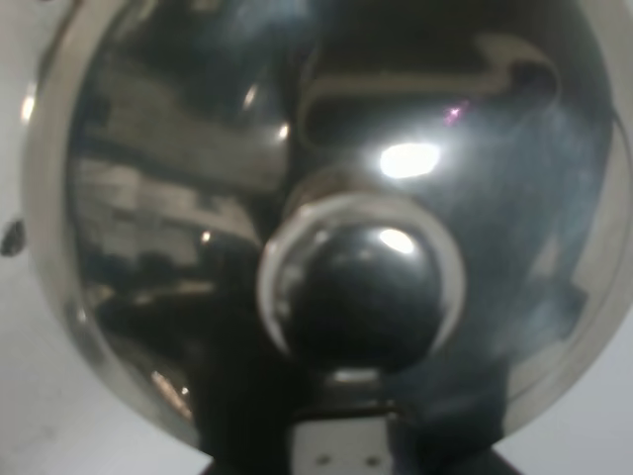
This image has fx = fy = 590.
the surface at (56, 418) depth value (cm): 17.7
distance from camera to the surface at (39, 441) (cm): 17.6
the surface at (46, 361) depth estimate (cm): 16.9
